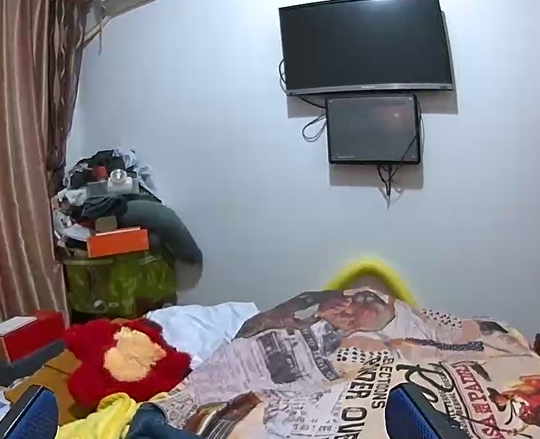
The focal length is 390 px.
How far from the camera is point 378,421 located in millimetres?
527

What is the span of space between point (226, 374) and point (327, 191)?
3.873ft

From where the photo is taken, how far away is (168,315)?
116.8 cm

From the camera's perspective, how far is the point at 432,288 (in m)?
1.668

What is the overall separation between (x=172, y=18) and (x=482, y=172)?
1790 mm

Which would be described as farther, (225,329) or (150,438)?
(225,329)

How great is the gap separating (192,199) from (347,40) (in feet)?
3.753

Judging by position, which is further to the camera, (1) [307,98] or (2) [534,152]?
(1) [307,98]

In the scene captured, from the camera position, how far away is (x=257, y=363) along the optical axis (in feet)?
2.687

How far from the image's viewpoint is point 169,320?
1.140 metres

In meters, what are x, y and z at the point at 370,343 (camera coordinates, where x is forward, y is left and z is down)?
(0.840, -0.235, 0.276)

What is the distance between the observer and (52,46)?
6.408 feet

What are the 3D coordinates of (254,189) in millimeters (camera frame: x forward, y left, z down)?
(1933, 74, -148)

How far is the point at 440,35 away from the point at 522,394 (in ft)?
4.772

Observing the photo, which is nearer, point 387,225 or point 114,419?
point 114,419

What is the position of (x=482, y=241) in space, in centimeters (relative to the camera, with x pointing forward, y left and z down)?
(155.8, -95.7, 6.6)

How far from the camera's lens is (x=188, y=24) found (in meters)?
1.951

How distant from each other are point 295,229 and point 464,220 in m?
0.805

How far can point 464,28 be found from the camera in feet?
4.786

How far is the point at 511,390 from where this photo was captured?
0.582m

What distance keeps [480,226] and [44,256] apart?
2122 millimetres

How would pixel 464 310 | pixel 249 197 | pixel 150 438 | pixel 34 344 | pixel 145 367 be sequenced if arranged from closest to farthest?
1. pixel 150 438
2. pixel 145 367
3. pixel 34 344
4. pixel 464 310
5. pixel 249 197

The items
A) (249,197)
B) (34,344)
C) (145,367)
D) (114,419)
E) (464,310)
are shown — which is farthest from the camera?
(249,197)
